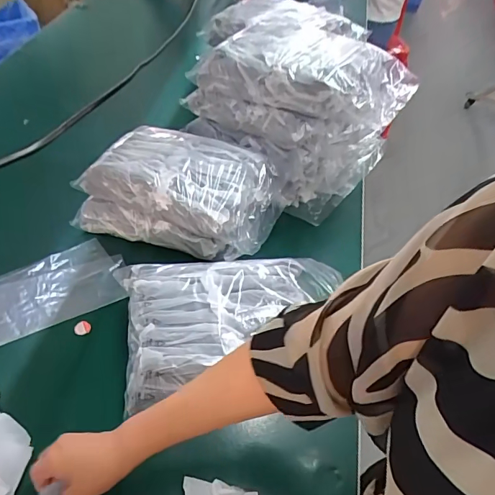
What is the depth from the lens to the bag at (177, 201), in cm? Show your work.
Edge pixels: (84, 171), (277, 217)
Physical size across the line of sight: about 34.9 cm
Size in pixels = sqrt((277 - 84)^2 + (217 - 171)^2) = 198 px
Focal length: about 420 px
Distance from the camera = focal length * physical size / size in pixels = 420 * 34.9 / 198 = 74.0 cm
